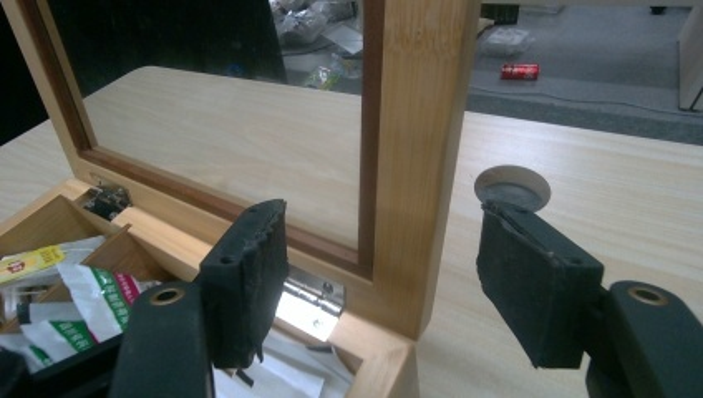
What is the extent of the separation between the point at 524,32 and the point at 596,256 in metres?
1.77

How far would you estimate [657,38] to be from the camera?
1489 millimetres

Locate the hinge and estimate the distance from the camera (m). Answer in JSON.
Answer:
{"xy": [310, 299], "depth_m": 0.133}

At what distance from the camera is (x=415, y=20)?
7.7cm

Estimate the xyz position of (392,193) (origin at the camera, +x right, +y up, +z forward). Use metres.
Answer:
(0.011, 0.002, 0.098)

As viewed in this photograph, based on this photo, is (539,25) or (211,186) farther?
(539,25)

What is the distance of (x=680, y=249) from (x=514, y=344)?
4.48 inches

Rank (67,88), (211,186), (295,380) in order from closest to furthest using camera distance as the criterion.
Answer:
(295,380), (211,186), (67,88)

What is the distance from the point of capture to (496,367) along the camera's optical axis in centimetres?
17.5

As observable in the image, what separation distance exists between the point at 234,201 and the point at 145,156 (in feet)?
0.22

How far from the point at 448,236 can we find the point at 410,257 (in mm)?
137

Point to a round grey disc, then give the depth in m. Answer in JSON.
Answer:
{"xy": [514, 188], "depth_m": 0.265}

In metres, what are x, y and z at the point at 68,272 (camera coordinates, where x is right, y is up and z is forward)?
(-0.121, -0.032, 0.153)

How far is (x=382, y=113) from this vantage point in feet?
0.29

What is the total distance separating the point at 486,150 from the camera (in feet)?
0.93

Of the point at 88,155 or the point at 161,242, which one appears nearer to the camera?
the point at 161,242

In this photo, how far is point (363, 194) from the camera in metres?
0.10

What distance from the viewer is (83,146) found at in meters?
0.20

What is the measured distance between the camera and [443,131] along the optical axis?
8.4 cm
